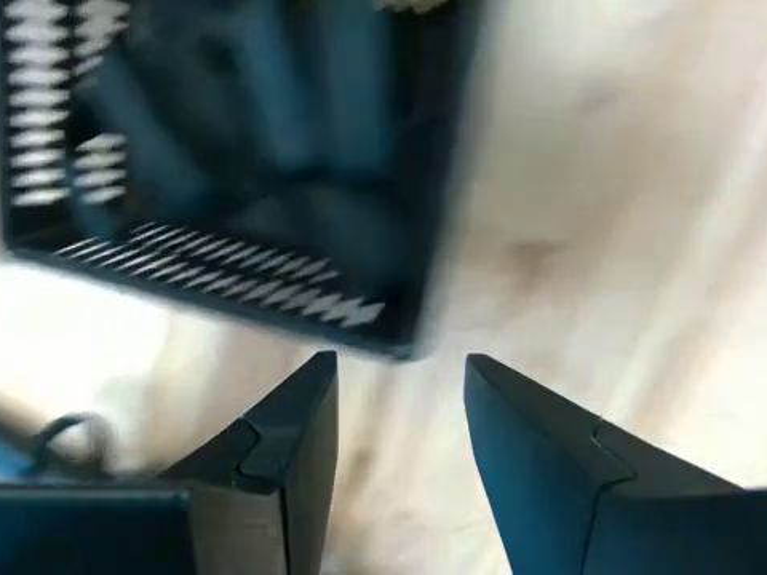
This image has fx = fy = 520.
Which way must you shift to be aligned with the dark basket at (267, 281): left or right?
Left
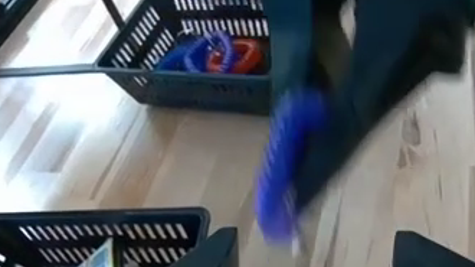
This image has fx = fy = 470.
Which way must you shift to be aligned with the dark basket at (180, 12): left or right?
Left
